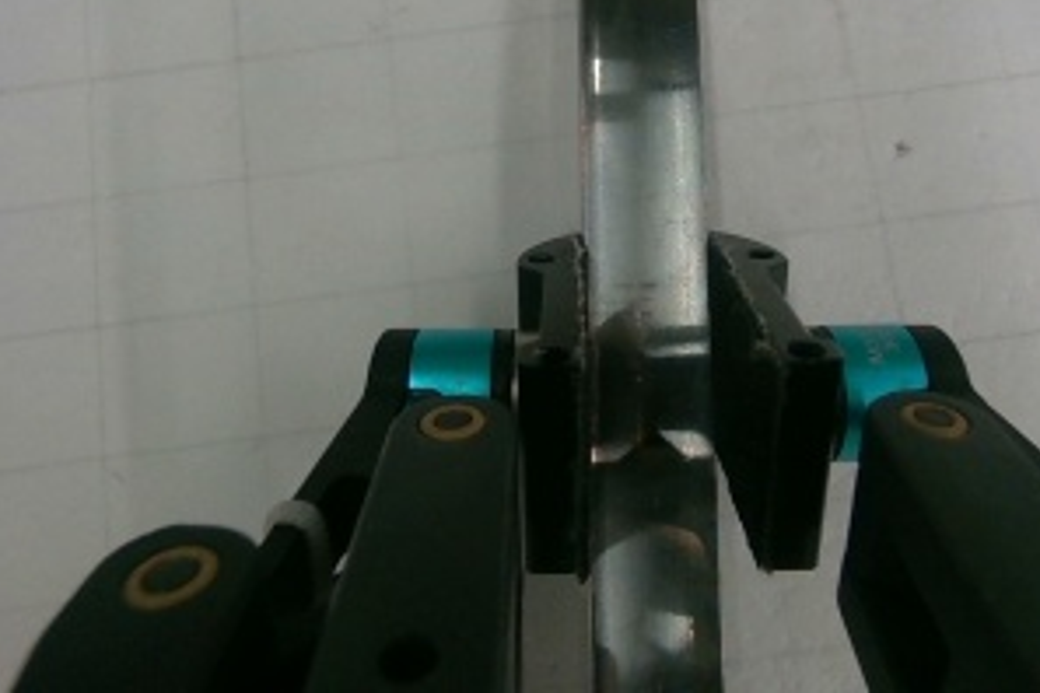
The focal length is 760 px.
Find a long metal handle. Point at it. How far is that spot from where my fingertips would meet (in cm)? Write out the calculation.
Where the fingertips would meet: at (627, 316), depth ≈ 11.2 cm
Long metal handle: at (656, 631), depth ≈ 7.8 cm
Ahead = object depth - fingertip depth = 7.8 - 11.2 = -3.4 cm
Right of the fingertips ≈ 0.0 cm
Down from the fingertips ≈ 3.0 cm
Total distance = √(ahead² + right² + down²) = √((-3.4)² + 0.0² + 3.0²) = 4.5 cm
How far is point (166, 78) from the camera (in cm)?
12.0
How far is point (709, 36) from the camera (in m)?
0.120
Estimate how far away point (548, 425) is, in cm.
7.2
